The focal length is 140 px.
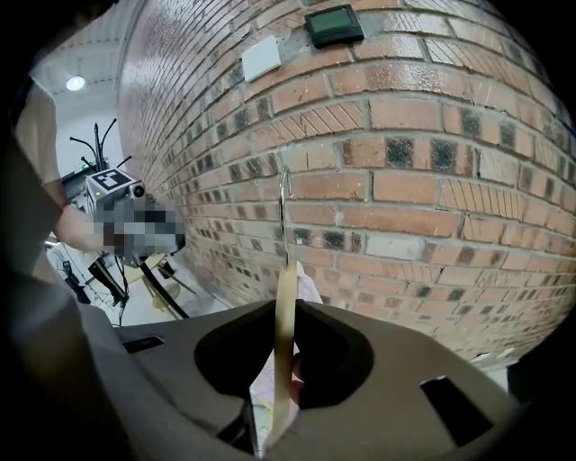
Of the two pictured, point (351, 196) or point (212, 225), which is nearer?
point (351, 196)

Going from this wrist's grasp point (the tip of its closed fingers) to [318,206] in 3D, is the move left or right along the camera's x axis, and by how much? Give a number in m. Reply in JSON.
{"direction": "right", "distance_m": 0.076}

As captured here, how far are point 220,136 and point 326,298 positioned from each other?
0.60m

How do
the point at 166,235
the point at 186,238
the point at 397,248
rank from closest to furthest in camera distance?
1. the point at 166,235
2. the point at 397,248
3. the point at 186,238

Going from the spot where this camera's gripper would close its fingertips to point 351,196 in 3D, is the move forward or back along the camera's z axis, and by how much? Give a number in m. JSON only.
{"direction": "forward", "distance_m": 0.132}

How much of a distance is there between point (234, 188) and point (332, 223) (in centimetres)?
30.1

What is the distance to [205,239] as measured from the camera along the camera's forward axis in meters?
0.70

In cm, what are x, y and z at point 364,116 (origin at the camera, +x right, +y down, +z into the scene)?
(12.5, -18.6, 16.0)

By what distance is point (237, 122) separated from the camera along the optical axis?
27.1cm

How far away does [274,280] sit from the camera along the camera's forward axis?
20.48 inches

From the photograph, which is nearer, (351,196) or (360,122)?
(360,122)

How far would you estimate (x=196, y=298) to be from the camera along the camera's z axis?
151.8 cm

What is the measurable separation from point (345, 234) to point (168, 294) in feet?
3.99

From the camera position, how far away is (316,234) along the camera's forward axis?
0.32 m

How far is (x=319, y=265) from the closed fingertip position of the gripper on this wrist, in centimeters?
27.7

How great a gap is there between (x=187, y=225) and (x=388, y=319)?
1.12 meters

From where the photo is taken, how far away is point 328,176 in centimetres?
24.3

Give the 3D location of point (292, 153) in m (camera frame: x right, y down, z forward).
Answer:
(0.012, -0.161, 0.253)

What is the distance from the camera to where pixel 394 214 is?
0.687ft

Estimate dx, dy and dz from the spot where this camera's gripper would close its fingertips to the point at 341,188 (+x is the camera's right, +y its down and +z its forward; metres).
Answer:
(0.112, -0.136, 0.134)

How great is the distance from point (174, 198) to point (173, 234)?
0.85m

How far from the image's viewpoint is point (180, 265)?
194.2cm

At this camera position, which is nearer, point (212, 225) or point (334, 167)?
point (334, 167)

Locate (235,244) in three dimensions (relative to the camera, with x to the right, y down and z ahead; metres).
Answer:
(-0.211, 0.050, 0.543)

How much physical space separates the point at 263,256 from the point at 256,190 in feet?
0.78

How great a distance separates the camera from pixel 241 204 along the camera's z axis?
0.41 metres

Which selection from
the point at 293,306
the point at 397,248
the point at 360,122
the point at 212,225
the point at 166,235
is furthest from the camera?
the point at 212,225
